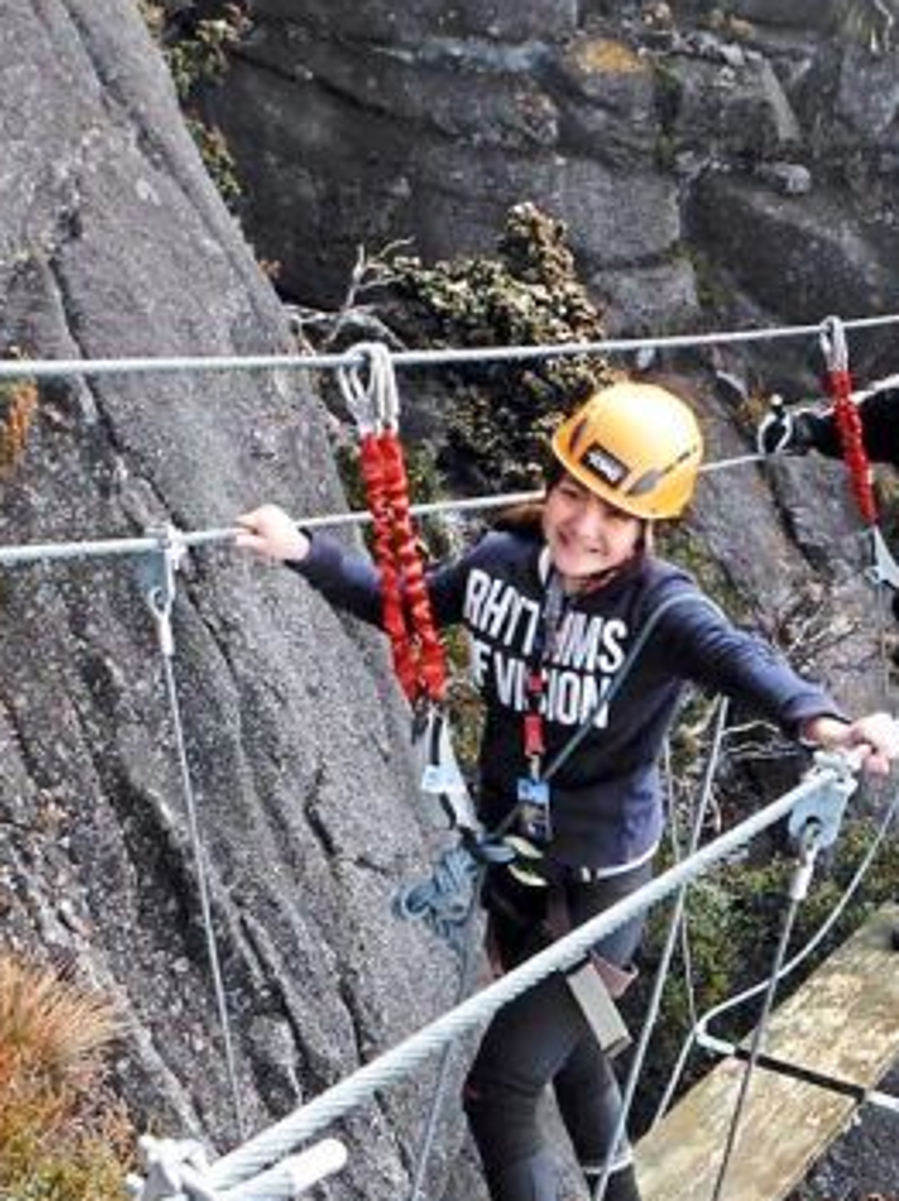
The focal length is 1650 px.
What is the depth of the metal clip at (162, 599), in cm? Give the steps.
Edges: (173, 526), (159, 653)
Actual span: about 23.7 cm
Apparent span = sqrt((173 - 159)^2 + (653 - 526)^2) = 128 px
Depth = focal length * actual span / apparent span = 1650 * 23.7 / 128 = 305.5 cm
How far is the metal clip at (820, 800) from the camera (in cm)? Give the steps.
Edges: (843, 752), (802, 853)
Actual span: about 18.3 cm
Apparent span = sqrt((843 - 802)^2 + (853 - 752)^2) = 109 px
Depth = focal length * actual span / apparent span = 1650 * 18.3 / 109 = 277.0 cm
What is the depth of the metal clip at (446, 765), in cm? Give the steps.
Edges: (426, 705), (463, 836)
Actual span: about 22.9 cm
Apparent span = sqrt((463 - 426)^2 + (836 - 705)^2) = 136 px
Depth = focal length * actual span / apparent span = 1650 * 22.9 / 136 = 277.8 cm
